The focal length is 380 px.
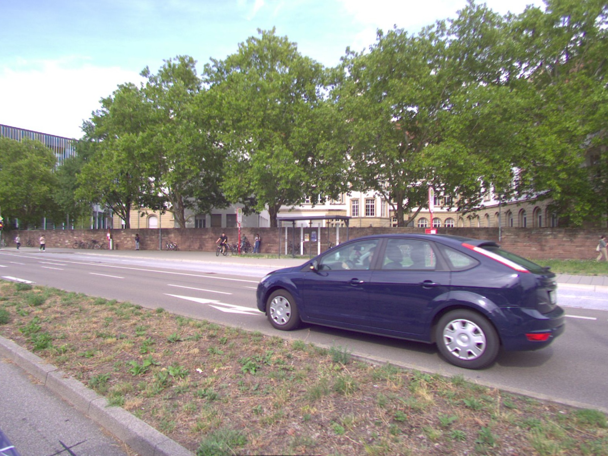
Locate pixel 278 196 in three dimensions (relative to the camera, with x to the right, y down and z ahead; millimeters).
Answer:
(-2091, -2490, 30730)

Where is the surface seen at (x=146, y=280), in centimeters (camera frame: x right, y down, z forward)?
(-582, 189, 1365)

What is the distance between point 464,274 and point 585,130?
2373 centimetres

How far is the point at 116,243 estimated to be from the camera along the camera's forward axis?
3988cm

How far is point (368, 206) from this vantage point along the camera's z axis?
58.9 metres

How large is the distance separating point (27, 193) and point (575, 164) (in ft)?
199

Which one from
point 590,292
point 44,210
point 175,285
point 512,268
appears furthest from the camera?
point 44,210

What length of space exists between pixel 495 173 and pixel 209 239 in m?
23.6

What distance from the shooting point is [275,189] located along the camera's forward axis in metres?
28.4

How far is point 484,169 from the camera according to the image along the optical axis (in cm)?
2324

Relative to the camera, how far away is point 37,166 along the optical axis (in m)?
49.5

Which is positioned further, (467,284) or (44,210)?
(44,210)

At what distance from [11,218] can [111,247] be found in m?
28.6

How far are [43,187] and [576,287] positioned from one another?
202 feet

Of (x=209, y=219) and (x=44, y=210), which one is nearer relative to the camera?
(x=209, y=219)

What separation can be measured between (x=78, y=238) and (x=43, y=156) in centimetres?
2063

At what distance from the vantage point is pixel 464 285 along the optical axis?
4229mm

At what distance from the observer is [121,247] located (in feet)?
129

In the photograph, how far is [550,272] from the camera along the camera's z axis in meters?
3.86

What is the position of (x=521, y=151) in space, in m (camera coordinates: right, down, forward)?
(13.40, -4.59, 24.50)

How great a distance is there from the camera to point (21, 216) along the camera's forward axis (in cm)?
5582

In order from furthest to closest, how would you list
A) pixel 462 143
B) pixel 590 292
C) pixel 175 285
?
pixel 462 143
pixel 175 285
pixel 590 292

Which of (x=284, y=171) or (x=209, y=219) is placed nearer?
(x=284, y=171)
